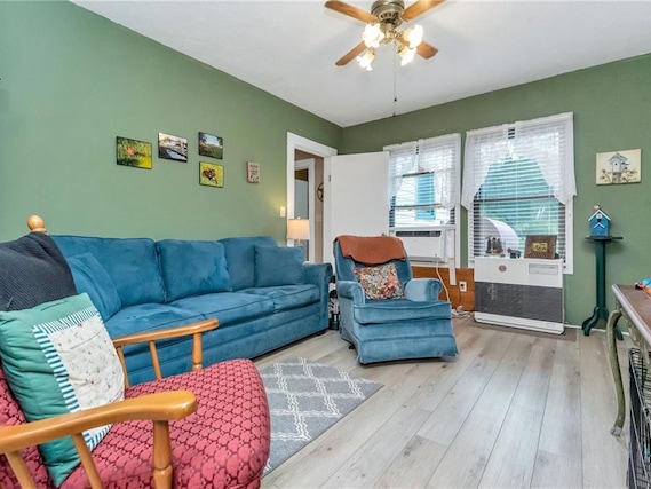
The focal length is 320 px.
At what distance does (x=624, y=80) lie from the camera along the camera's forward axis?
317 centimetres

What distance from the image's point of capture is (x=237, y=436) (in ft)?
2.71

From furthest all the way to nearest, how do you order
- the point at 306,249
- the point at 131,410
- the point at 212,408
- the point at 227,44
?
the point at 306,249, the point at 227,44, the point at 212,408, the point at 131,410

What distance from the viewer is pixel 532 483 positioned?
1.29m

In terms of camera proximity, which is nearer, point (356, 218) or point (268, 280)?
point (268, 280)

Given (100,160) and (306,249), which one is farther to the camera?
(306,249)

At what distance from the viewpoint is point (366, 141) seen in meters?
4.82

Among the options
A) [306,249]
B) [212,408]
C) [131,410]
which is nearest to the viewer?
[131,410]

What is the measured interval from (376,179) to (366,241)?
1.64 metres

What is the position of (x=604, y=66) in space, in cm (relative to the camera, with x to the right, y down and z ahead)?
(268, -171, 325)

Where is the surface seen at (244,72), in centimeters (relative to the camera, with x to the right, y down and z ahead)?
(-84, -176, 327)

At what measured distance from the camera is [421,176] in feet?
14.2

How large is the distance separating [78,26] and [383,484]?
3.33 m

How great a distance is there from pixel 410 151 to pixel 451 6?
6.94 ft

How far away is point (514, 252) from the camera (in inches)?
140

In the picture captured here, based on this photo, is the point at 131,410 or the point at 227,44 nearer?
the point at 131,410

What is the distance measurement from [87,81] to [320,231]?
3918 mm

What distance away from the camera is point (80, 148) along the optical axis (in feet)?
7.38

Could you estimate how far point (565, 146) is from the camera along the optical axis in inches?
134

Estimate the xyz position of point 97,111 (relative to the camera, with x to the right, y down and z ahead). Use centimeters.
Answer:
(-171, -99, 233)

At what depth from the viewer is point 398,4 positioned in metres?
1.96

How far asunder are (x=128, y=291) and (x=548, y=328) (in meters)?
3.74

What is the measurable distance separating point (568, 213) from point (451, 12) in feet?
7.61
